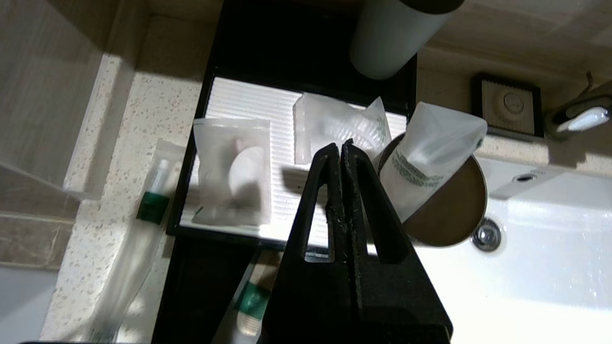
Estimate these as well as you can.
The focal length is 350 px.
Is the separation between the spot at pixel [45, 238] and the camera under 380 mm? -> No
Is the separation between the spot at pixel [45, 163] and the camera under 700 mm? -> Yes
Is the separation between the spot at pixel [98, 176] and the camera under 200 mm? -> No
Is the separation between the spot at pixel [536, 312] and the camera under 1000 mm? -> Yes
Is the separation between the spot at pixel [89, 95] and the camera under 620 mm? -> Yes
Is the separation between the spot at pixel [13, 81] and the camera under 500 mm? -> Yes
